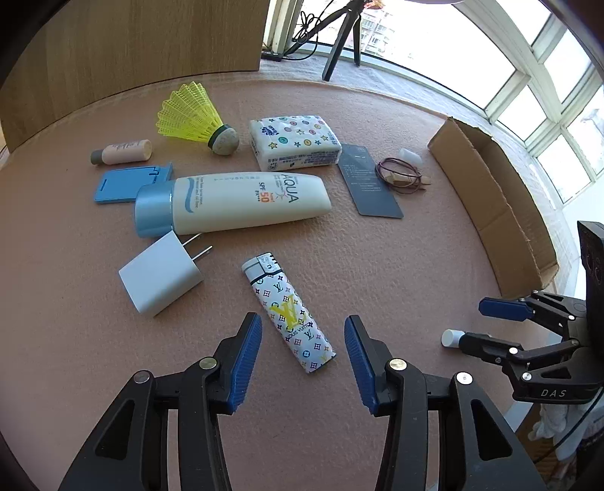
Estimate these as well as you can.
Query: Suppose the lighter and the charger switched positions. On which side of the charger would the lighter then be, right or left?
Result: left
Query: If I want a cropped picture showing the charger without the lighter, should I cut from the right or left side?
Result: right
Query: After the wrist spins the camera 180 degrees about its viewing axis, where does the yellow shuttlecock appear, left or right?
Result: right
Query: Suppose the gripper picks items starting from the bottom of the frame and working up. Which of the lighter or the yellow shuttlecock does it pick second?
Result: the yellow shuttlecock
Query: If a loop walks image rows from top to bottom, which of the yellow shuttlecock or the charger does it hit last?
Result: the charger
